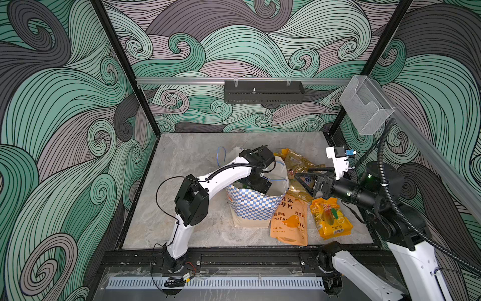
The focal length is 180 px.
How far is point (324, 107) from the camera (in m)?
1.149
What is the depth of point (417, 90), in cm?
69.7
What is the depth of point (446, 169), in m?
0.567
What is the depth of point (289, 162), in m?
0.988
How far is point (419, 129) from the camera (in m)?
0.683
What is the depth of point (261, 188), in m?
0.750
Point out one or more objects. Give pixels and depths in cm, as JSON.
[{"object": "orange potato chips bag", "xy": [290, 211], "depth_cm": 86.6}, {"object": "yellow snack bag", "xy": [327, 213], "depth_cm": 84.8}]
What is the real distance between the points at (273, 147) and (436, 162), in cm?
71.8
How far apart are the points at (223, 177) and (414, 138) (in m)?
0.720
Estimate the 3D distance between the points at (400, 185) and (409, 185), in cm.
48.0
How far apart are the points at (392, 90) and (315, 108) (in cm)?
40.1
